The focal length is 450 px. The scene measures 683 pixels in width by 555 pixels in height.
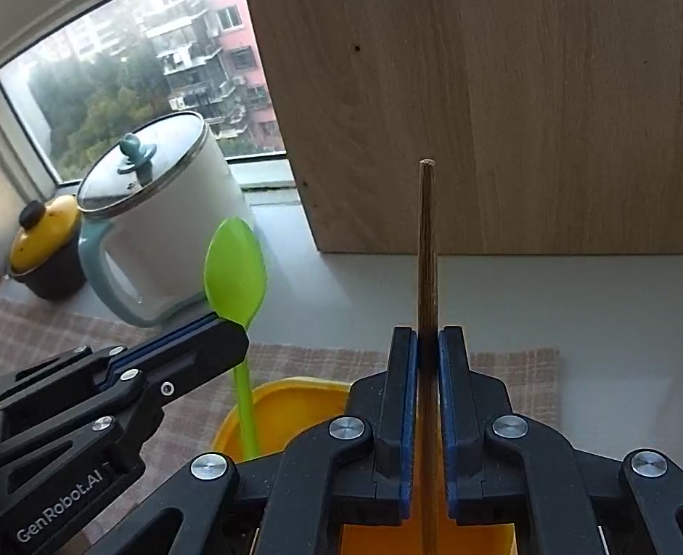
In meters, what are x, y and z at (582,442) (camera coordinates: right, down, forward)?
(0.165, 0.124, 0.272)

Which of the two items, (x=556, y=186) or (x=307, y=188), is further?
(x=307, y=188)

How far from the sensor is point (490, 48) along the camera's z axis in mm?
279

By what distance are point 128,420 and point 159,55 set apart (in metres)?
0.54

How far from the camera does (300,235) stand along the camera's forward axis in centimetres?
50.6

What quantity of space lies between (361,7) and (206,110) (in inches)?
13.30

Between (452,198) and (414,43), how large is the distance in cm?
14.1

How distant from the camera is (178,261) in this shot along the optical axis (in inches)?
17.02

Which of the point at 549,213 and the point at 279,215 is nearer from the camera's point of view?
the point at 549,213

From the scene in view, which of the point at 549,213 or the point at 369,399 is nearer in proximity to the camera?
the point at 369,399

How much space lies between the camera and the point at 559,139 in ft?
1.00

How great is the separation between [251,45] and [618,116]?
403mm

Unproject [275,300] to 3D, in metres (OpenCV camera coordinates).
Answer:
(-0.067, 0.024, 0.452)

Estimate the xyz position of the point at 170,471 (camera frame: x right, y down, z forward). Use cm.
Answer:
(-15.9, 17.4, 35.5)

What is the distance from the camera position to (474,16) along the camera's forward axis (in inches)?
10.51

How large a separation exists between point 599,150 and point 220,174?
0.36m

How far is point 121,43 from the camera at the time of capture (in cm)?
50.4

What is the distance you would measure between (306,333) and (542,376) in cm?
21.1

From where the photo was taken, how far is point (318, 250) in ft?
1.56

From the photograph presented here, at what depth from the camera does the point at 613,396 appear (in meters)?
0.28

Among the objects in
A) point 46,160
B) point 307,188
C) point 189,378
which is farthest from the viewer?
point 46,160

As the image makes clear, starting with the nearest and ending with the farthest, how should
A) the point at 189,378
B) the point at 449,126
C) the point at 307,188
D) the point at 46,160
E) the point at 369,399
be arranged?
the point at 369,399
the point at 189,378
the point at 449,126
the point at 307,188
the point at 46,160

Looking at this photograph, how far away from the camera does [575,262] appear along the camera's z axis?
0.37 meters
